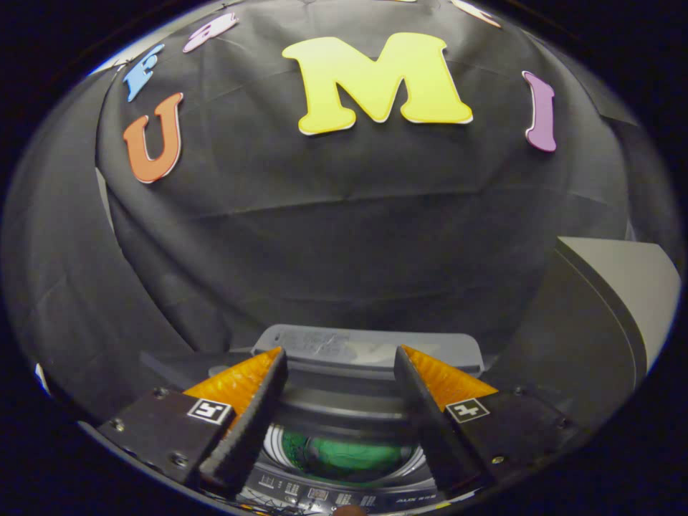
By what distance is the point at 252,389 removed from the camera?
0.087 m

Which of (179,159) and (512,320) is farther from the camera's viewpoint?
(512,320)

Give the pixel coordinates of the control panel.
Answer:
(316, 494)

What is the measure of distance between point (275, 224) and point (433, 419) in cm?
38.4

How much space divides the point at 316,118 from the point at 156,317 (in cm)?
88.1

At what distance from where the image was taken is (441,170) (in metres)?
0.301

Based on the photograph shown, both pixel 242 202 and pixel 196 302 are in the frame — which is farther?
pixel 196 302

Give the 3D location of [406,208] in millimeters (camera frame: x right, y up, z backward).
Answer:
(98, 89, -344)

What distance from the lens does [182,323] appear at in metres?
0.601

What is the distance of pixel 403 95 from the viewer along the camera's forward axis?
0.784 ft

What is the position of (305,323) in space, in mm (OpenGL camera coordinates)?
(-86, -169, -495)

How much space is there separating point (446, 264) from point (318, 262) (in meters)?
0.233

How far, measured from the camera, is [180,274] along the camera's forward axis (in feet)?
1.606

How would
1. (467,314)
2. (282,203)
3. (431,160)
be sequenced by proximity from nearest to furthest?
(431,160), (282,203), (467,314)

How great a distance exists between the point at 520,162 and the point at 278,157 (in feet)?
1.306

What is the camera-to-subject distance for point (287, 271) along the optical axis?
1.434ft

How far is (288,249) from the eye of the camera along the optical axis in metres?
0.411

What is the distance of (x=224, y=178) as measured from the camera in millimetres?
347
